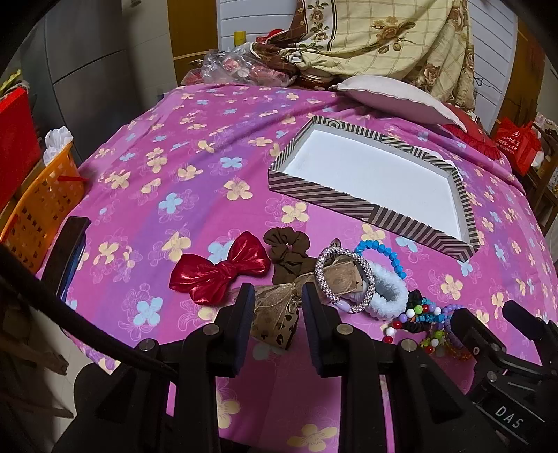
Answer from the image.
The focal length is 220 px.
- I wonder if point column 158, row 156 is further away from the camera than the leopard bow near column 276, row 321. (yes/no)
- yes
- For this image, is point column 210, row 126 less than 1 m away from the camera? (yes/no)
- yes
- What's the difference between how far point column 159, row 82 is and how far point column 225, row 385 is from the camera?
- 0.922 m
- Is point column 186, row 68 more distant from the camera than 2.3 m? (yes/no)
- no
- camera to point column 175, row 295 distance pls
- 0.210 m
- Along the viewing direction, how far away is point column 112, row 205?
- 0.281 m
